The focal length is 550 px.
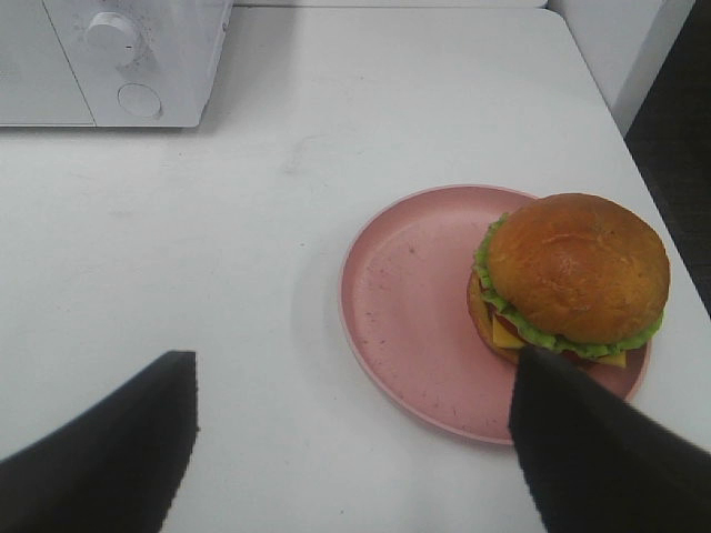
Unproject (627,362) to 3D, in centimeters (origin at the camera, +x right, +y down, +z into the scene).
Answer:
(17.1, 7.4, 35.2)

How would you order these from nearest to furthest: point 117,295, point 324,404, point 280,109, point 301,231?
point 324,404 < point 117,295 < point 301,231 < point 280,109

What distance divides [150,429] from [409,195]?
1.188 feet

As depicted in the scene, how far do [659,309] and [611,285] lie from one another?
0.034 m

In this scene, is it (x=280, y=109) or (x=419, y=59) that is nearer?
(x=280, y=109)

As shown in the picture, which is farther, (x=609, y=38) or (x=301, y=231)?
(x=609, y=38)

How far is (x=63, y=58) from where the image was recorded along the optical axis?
0.454 m

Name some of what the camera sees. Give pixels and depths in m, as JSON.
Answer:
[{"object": "round pink plate", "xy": [412, 300], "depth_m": 0.405}, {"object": "burger", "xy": [574, 273], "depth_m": 0.307}]

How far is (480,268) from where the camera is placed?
1.173 feet

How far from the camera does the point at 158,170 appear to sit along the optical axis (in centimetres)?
49.9

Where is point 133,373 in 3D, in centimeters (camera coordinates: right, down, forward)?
(-14.9, 8.7, 37.7)

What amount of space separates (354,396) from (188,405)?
0.266 metres

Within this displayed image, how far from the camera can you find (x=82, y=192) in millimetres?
481

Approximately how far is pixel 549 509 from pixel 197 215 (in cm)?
40.5

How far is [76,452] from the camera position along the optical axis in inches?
3.04

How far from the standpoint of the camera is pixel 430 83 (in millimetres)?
586

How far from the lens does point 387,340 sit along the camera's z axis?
385 mm

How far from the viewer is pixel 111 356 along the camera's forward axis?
0.385 m
